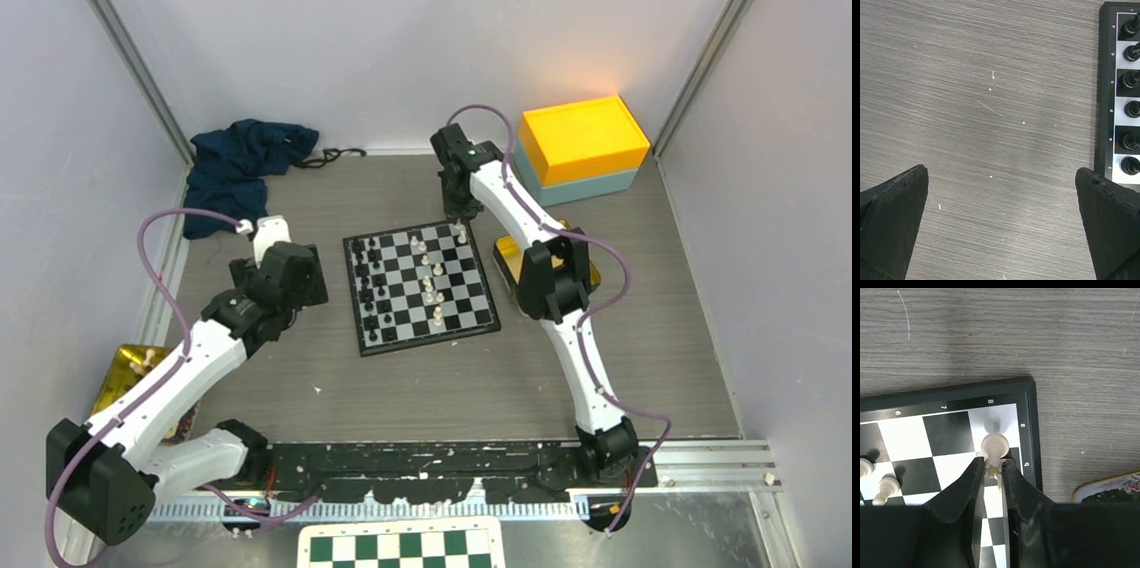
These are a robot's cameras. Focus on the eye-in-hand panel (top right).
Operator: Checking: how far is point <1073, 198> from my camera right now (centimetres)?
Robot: It's 29 cm away.
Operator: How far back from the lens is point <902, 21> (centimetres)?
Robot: 31 cm or so.
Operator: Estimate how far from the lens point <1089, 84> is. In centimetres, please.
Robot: Its depth is about 29 cm.
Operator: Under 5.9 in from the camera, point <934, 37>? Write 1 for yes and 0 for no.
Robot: 0
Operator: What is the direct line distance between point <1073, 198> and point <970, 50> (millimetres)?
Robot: I get 211 mm.
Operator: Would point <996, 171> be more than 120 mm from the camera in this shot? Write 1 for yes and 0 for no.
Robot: 1
